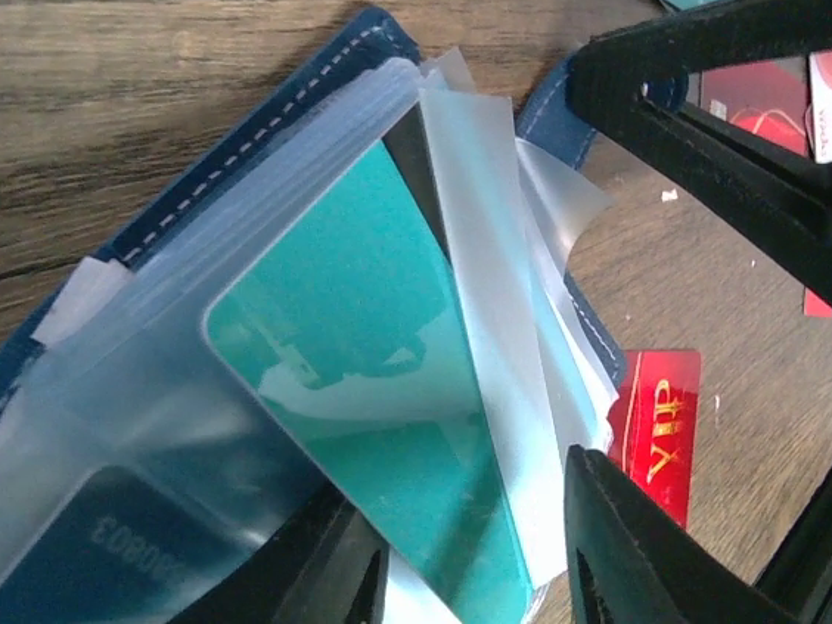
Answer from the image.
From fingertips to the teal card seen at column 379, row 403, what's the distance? 2.8 cm
